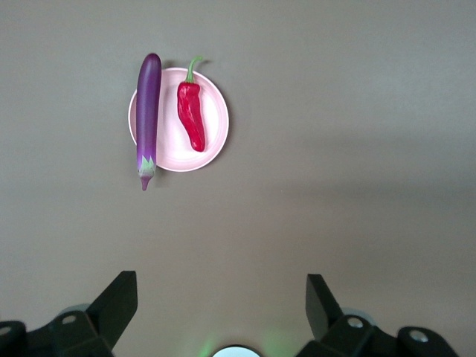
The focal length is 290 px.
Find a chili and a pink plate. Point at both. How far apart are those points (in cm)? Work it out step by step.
Chili: at (192, 114), depth ≈ 54.2 cm
Pink plate: at (215, 111), depth ≈ 56.6 cm
Difference across the image ≈ 4.3 cm
Depth difference = 56.6 - 54.2 = 2.4 cm
Straight-line distance = √(difference across the image² + depth difference²) = √(4.3² + 2.4²) = 4.9 cm
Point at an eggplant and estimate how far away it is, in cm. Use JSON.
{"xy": [148, 111], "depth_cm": 51.9}
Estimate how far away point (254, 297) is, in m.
0.673
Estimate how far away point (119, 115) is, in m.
0.586
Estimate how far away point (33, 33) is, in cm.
55.5
